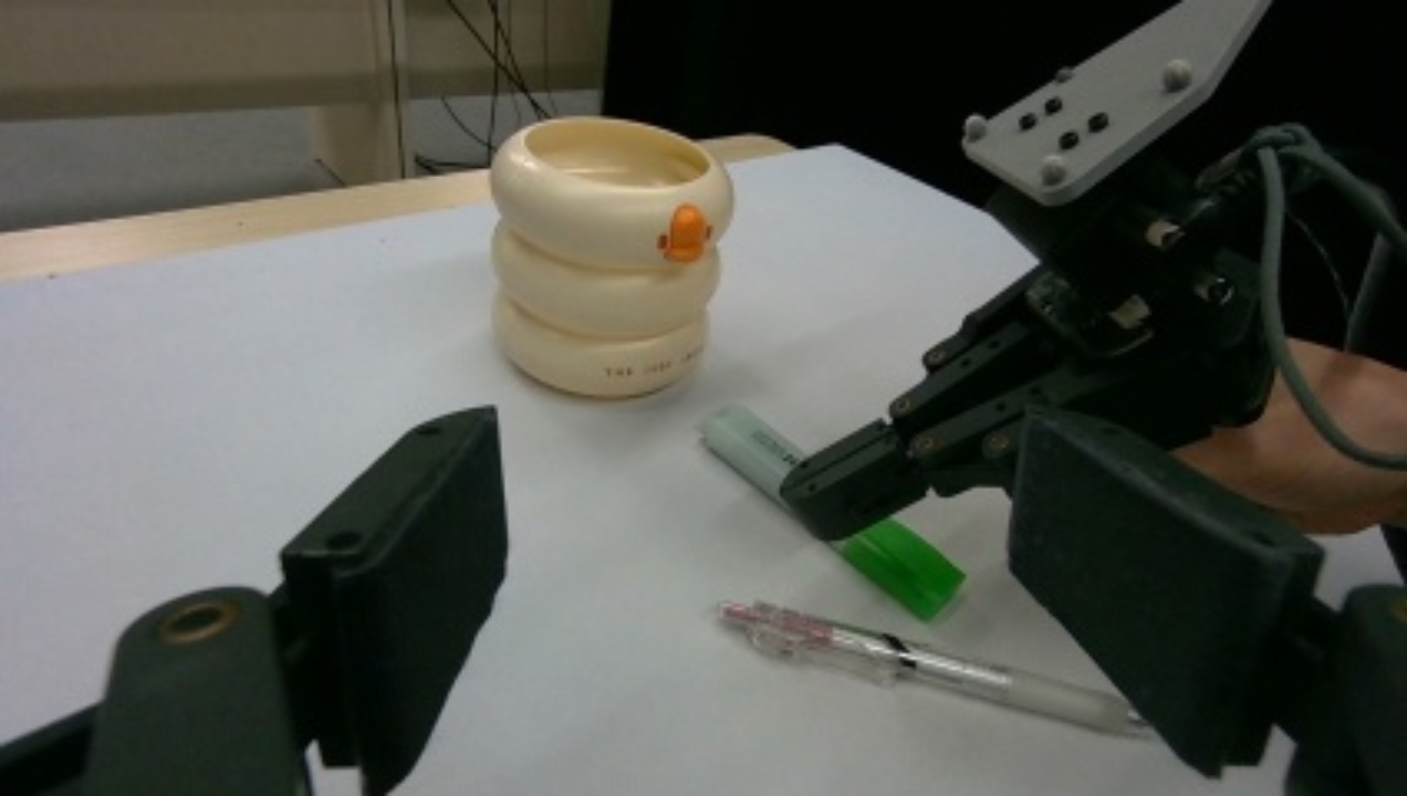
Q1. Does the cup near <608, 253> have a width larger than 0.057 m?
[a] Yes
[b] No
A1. [a]

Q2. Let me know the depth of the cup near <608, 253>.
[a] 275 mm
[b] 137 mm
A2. [a]

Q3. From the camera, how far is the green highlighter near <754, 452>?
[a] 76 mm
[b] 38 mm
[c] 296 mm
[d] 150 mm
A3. [c]

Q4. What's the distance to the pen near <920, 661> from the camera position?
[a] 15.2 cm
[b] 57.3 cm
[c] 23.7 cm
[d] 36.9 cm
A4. [c]

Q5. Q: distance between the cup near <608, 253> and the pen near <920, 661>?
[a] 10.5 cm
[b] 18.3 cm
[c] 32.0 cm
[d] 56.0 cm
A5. [b]

